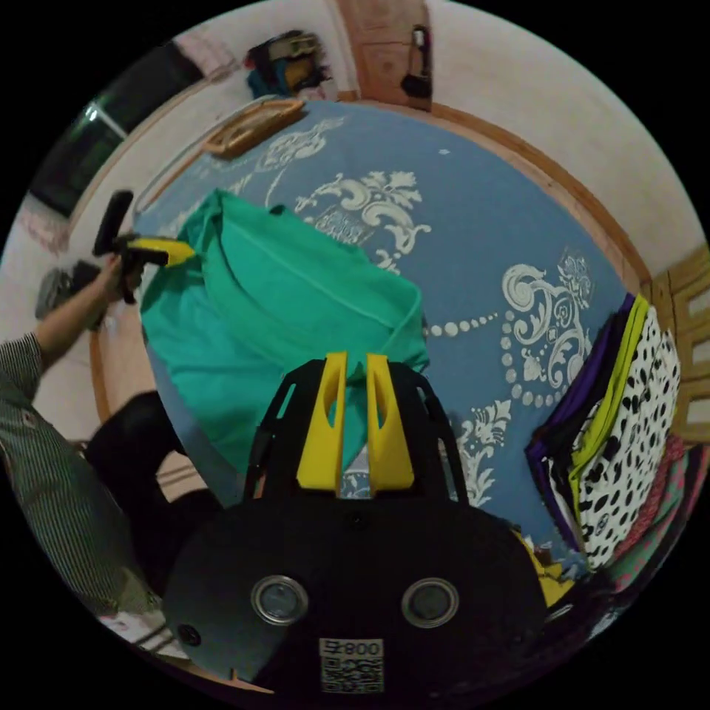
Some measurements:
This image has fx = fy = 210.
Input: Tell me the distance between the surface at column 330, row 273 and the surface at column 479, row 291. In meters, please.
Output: 0.276 m
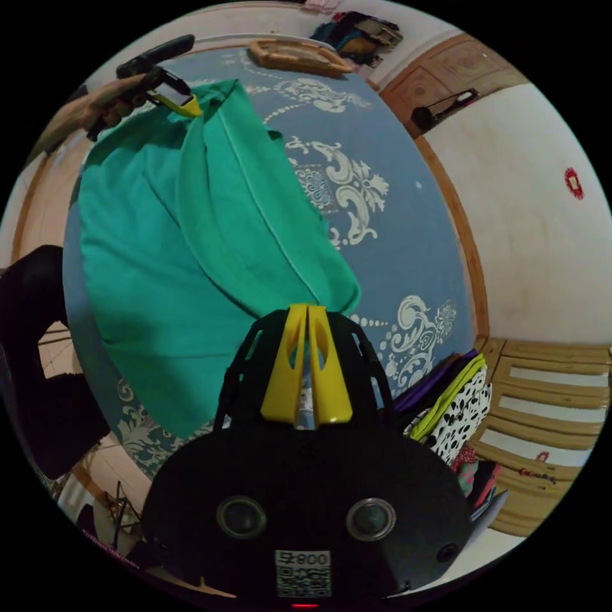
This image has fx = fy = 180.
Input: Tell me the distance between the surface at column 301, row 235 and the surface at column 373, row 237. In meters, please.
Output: 0.194 m
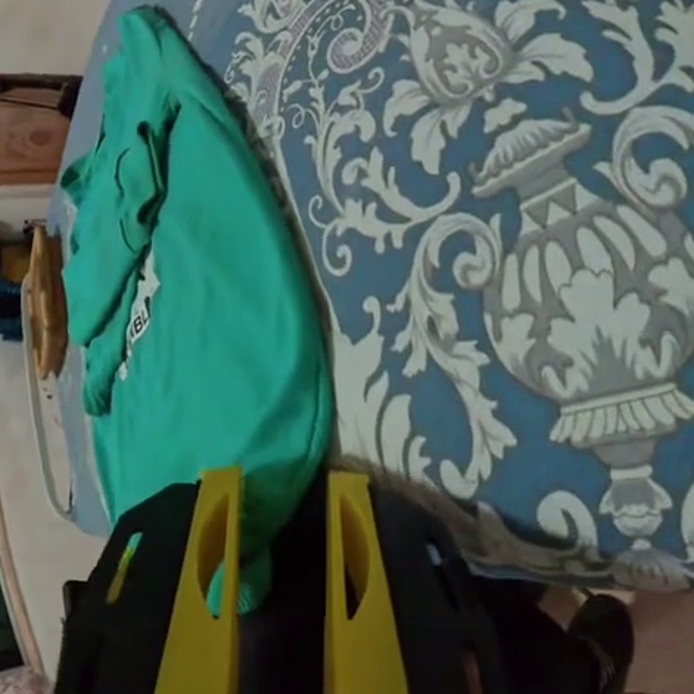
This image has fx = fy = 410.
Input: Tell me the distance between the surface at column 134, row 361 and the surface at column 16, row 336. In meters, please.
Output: 3.948 m
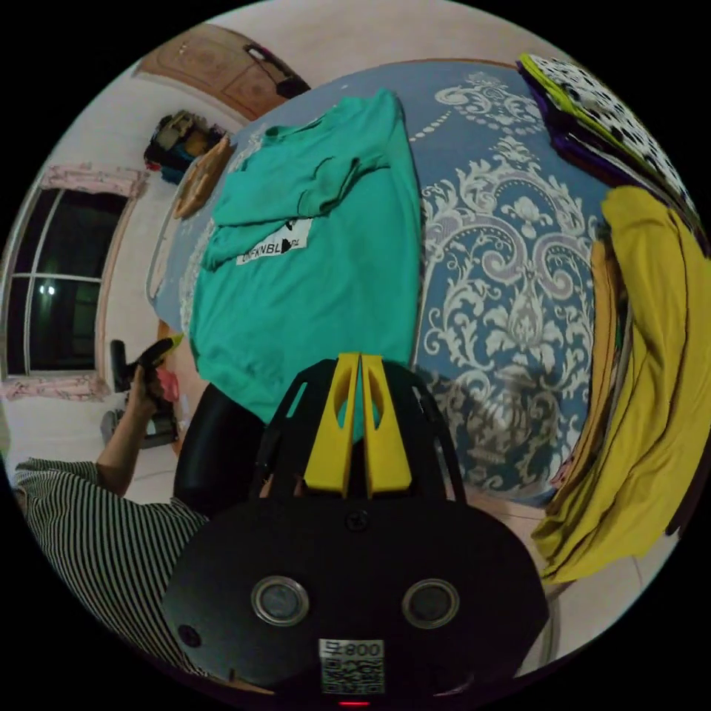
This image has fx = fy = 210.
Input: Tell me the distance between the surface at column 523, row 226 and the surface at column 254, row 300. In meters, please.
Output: 0.526 m
